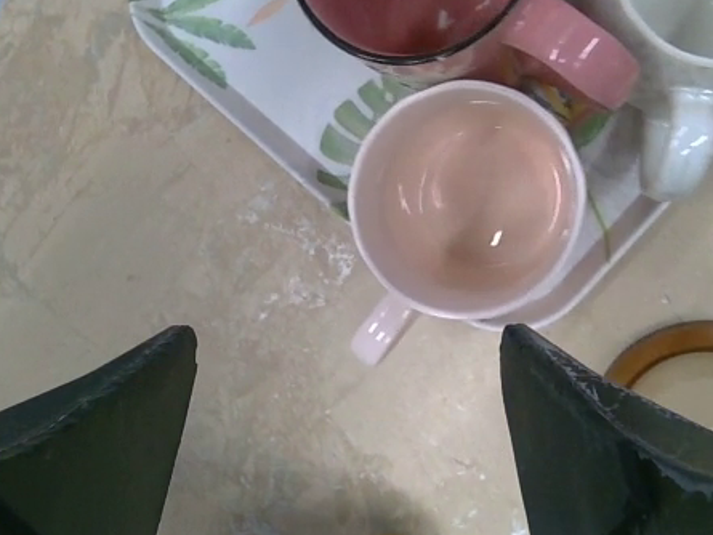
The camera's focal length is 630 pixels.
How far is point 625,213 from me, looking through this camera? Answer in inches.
11.4 inches
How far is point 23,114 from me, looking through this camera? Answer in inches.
15.9 inches
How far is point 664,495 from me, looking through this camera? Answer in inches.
2.6 inches
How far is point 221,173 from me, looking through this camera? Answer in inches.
14.3 inches
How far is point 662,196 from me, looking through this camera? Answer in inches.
8.9 inches
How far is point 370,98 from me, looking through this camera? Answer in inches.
12.8 inches
